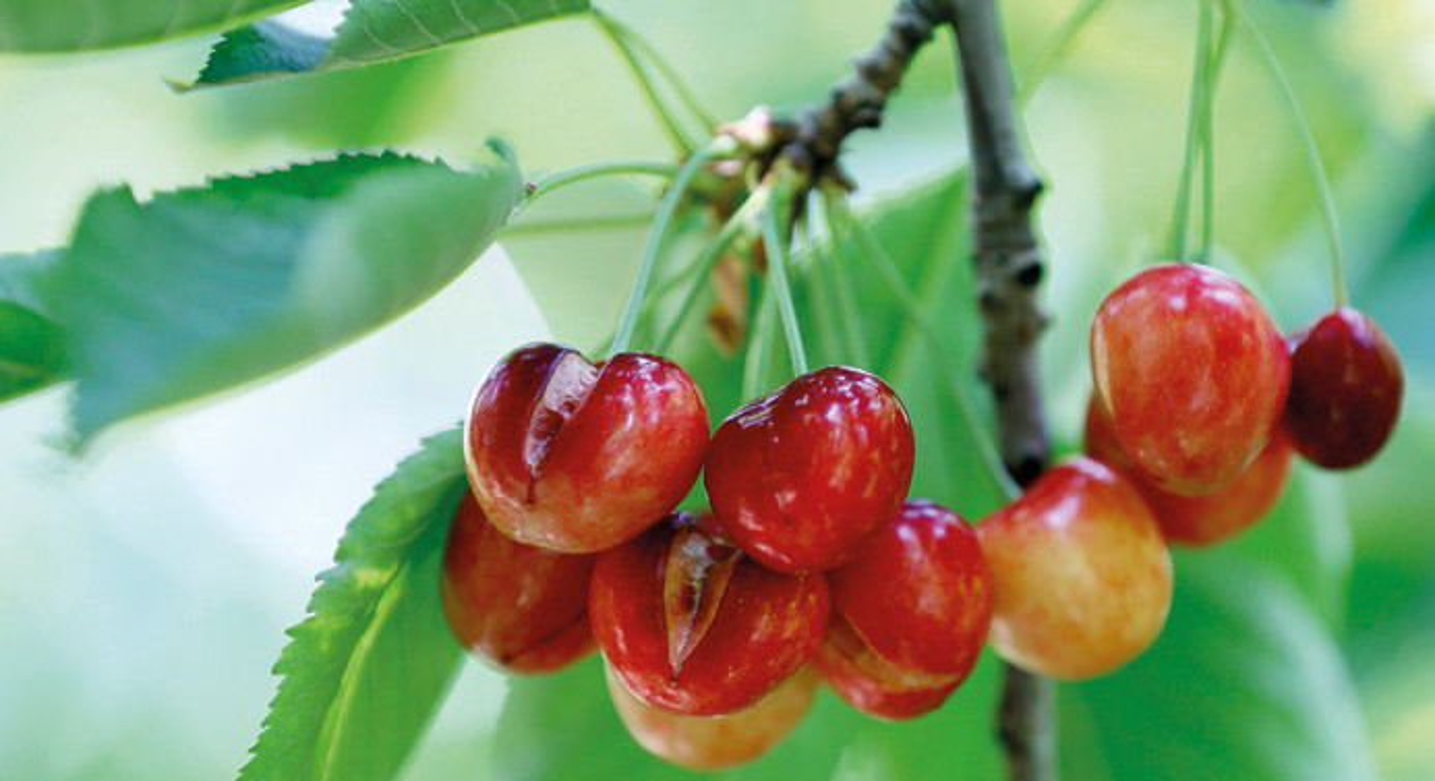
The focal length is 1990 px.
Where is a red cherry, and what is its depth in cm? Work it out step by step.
Location: (700, 620)
Opposite edges: (589, 595), (816, 645)
Size in pixels = √((816 - 589)² + (645 - 595)²) = 232 px
Physical size ≈ 2.2 cm
Depth = focal length × physical size / size in pixels = 1990 × 2.2 / 232 = 18.9 cm
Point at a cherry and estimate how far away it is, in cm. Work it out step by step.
Location: (582, 446)
Opposite edges: (469, 463), (707, 427)
Size in pixels = √((707 - 469)² + (463 - 427)²) = 241 px
Physical size ≈ 2.2 cm
Depth = focal length × physical size / size in pixels = 1990 × 2.2 / 241 = 18.2 cm
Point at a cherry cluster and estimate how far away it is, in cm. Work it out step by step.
Location: (856, 523)
Opposite edges: (442, 597), (1394, 415)
Size in pixels = √((1394 - 442)² + (597 - 415)²) = 969 px
Physical size ≈ 9.7 cm
Depth = focal length × physical size / size in pixels = 1990 × 9.7 / 969 = 19.9 cm
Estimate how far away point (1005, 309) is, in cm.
24.9
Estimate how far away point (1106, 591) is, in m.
0.211
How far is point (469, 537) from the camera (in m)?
0.206
